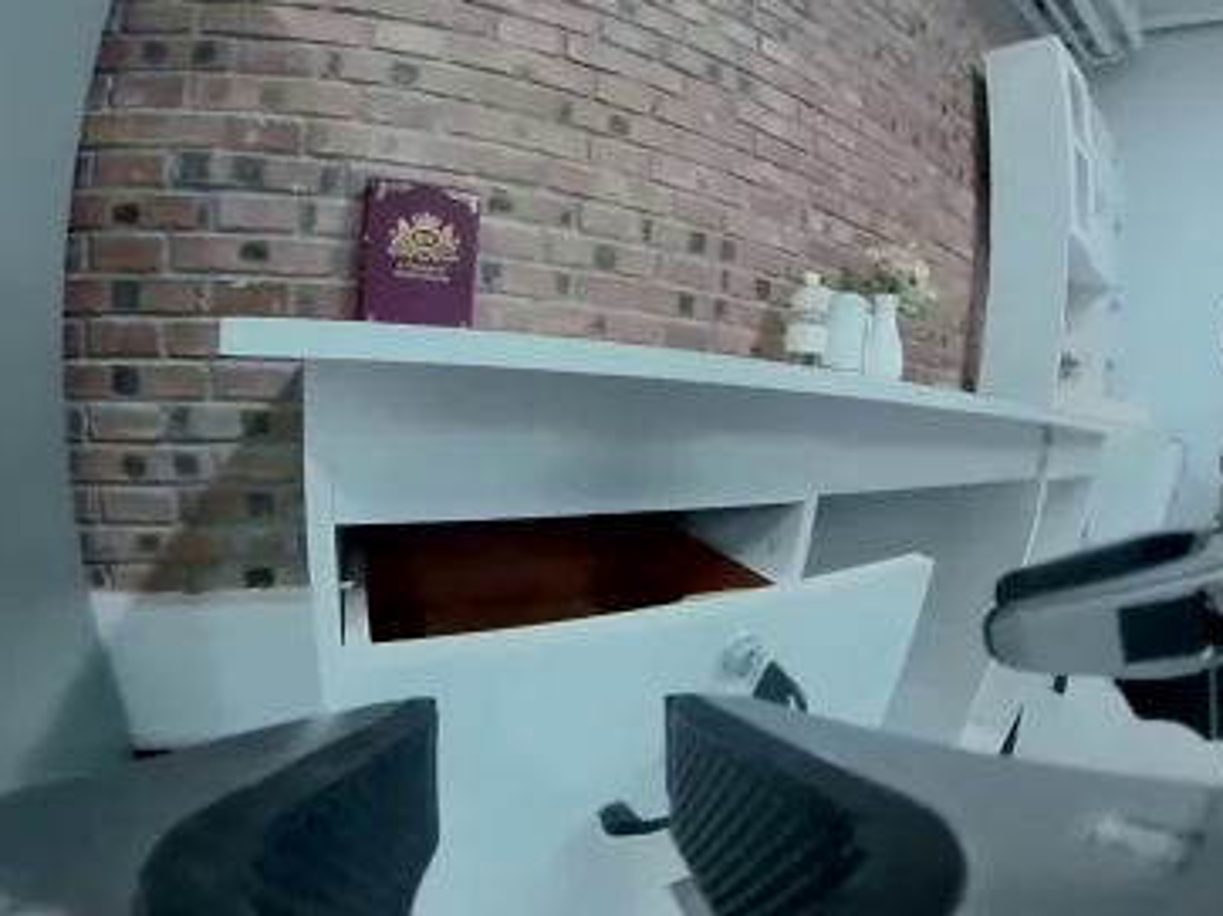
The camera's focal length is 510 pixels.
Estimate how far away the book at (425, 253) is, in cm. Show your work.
Physical span: about 16.2 cm
Endpoints: (359, 250), (477, 257)
Span in pixels = sqrt((477 - 359)^2 + (257 - 250)^2) = 118 px
Distance from the camera = focal length * physical span / span in pixels = 510 * 16.2 / 118 = 70.0 cm
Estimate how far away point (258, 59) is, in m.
0.562
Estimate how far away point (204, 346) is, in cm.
62.5
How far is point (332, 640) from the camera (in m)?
0.221
